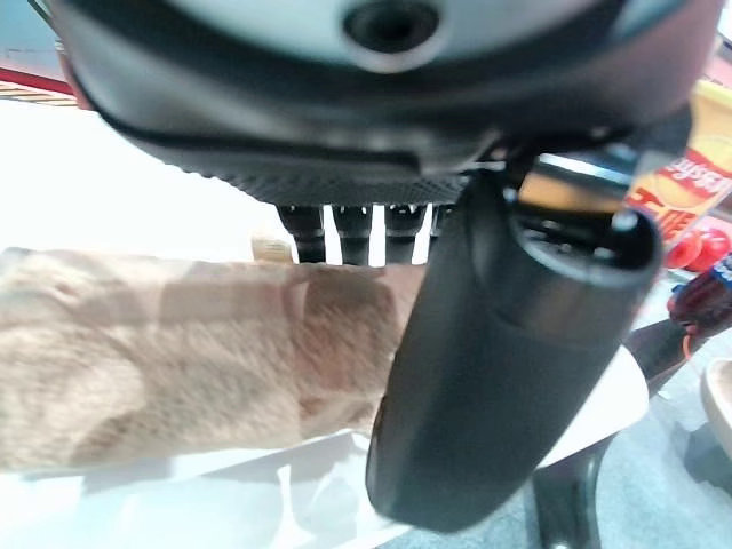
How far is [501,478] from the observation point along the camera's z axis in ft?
0.231

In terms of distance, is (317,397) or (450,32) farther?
(317,397)

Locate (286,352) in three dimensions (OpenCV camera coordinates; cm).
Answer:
(-2.5, 1.6, 9.2)

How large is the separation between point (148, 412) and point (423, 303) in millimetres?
73

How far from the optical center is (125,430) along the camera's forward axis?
3.34 inches

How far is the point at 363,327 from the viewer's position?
0.095m

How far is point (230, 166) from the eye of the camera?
2.44 inches

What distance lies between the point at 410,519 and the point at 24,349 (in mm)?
99

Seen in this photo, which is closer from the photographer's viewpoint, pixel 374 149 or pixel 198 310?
pixel 374 149

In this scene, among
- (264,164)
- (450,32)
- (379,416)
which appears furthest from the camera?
(379,416)

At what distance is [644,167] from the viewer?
5.1 centimetres

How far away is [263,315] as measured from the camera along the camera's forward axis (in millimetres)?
92

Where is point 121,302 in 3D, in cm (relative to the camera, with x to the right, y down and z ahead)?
(-6.3, 0.3, 8.4)

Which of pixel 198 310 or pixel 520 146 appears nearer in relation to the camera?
pixel 520 146

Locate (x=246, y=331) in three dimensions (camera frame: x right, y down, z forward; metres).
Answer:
(-0.035, 0.010, 0.091)

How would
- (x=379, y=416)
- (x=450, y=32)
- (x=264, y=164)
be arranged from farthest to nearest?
(x=379, y=416)
(x=264, y=164)
(x=450, y=32)

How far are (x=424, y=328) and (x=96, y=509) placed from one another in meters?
0.118

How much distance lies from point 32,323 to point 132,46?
74 millimetres

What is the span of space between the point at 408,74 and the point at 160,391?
89 millimetres

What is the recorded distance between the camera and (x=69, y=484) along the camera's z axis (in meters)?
0.105

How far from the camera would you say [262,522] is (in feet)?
0.397

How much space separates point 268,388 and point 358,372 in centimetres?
2.4

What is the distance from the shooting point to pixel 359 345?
9.4cm
